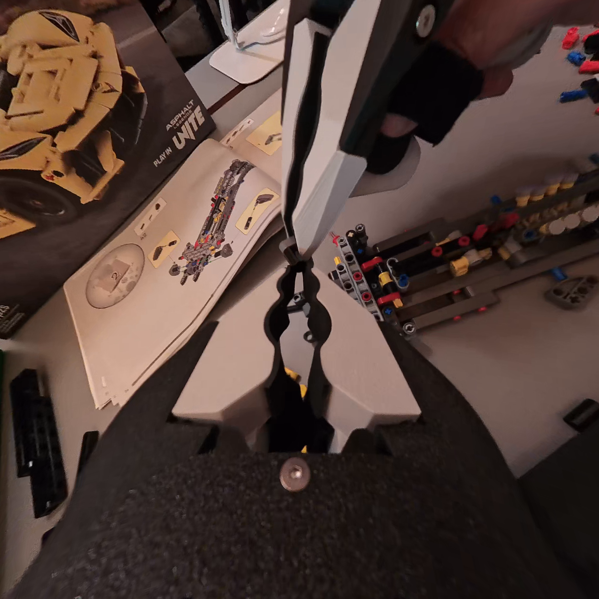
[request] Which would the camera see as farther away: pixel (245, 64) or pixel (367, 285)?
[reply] Pixel (245, 64) is further away.
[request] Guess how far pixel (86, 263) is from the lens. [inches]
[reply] It's about 12.6 inches away.
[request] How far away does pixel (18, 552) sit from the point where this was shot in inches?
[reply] Looks like 7.9 inches.
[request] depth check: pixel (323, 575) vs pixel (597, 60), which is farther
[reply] Pixel (597, 60), by depth.
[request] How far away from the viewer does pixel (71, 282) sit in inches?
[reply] Depth: 12.4 inches.
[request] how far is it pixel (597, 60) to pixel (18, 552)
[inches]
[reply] Looks like 24.0 inches.
